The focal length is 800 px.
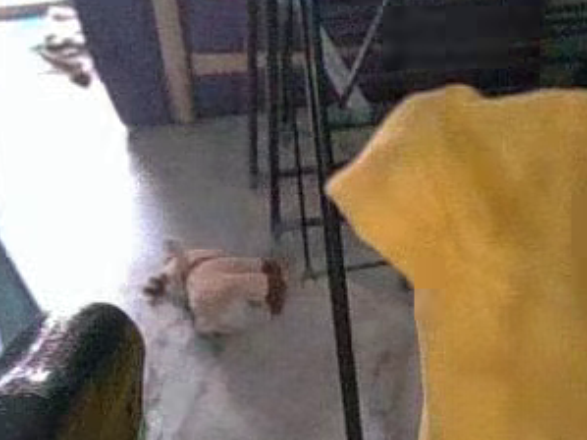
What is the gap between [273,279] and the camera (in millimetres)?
1295

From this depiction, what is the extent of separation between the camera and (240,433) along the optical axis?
43.23 inches

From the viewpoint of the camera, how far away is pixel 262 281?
1.272m

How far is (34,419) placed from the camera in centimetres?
7.1

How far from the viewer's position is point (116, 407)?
3.57 inches

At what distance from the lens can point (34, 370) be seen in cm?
7.9

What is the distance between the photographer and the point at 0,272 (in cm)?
113.8

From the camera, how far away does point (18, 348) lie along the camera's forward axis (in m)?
0.087

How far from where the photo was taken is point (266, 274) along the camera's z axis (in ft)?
4.250
